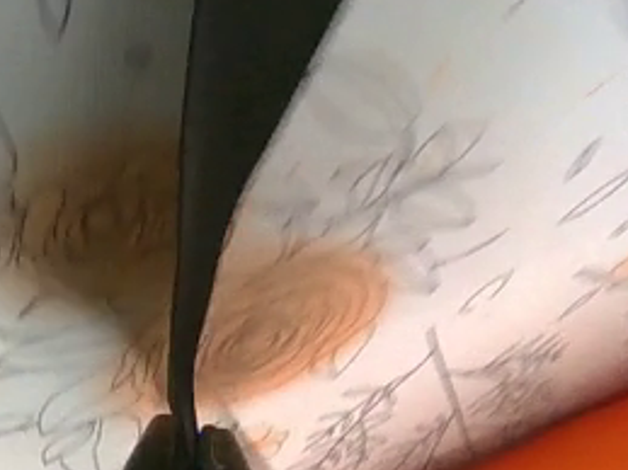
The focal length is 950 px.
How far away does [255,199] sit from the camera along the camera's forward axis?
11.5cm

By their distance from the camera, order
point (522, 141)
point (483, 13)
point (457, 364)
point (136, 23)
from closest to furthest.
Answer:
point (136, 23) < point (483, 13) < point (522, 141) < point (457, 364)

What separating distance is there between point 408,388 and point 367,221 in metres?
0.067

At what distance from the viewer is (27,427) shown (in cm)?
13.7

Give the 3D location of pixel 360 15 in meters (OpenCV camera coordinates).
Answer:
(0.004, -0.022, 0.098)

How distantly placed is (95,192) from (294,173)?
25 mm

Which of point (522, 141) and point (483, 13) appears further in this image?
point (522, 141)

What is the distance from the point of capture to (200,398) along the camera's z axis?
15.3cm

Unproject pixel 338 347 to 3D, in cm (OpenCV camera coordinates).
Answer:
(0.4, 1.9, 16.0)

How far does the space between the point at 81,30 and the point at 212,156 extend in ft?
0.074

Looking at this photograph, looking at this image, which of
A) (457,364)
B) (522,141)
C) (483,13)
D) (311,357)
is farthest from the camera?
(457,364)

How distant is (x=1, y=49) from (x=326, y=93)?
37mm

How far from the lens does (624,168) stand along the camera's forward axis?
15.0 centimetres

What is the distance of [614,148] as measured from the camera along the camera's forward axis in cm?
14.4

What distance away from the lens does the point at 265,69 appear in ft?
0.312

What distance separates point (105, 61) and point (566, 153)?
0.246 ft

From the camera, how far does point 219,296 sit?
0.130 meters

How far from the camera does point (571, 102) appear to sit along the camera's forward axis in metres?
0.129

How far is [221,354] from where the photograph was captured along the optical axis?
0.144m

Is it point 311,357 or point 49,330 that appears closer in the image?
point 49,330

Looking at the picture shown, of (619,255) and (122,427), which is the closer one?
(122,427)

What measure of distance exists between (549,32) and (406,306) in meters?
0.057

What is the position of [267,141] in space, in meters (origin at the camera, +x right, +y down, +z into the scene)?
(-0.005, -0.010, 0.106)
